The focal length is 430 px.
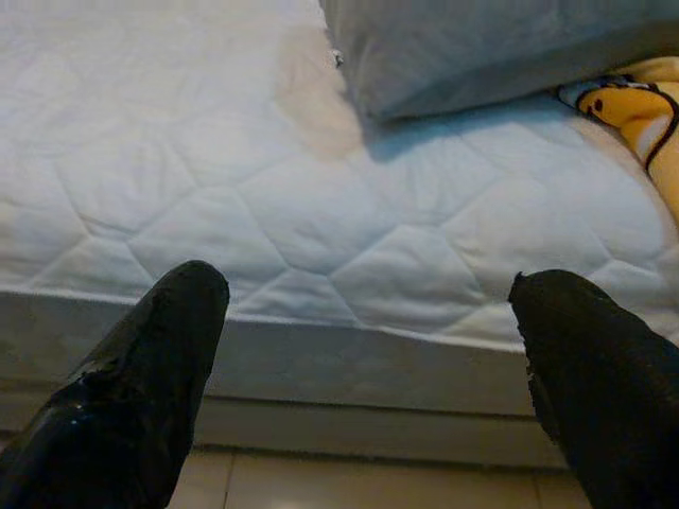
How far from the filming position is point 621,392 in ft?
0.216

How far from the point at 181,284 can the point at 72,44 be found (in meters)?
0.599

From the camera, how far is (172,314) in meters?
0.076

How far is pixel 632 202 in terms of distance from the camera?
1.169 feet

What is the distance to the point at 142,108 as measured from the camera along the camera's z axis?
438 mm

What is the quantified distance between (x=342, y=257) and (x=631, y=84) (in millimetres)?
310

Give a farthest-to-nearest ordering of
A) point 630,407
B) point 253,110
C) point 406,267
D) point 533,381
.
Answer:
point 253,110, point 406,267, point 533,381, point 630,407

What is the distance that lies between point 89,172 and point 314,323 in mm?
240

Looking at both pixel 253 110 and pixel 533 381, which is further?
pixel 253 110

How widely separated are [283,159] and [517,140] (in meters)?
0.216

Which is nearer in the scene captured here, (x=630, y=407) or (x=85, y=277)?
(x=630, y=407)

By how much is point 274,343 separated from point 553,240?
0.257 metres

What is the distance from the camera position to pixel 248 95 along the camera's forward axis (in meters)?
0.453

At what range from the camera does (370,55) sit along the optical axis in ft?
1.139

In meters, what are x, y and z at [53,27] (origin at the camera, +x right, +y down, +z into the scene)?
(-0.376, -0.295, 0.565)

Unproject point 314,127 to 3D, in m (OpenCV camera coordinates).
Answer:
(-0.024, -0.119, 0.416)

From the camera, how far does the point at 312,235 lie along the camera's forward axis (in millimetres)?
358

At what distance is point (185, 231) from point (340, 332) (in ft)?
0.516

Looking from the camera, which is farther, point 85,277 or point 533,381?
point 85,277

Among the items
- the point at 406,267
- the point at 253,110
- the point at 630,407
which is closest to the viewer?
the point at 630,407

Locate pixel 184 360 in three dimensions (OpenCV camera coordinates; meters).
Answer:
(-0.027, 0.019, 0.074)

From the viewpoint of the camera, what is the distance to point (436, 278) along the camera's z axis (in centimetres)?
35.3

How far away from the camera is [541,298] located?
0.091 m
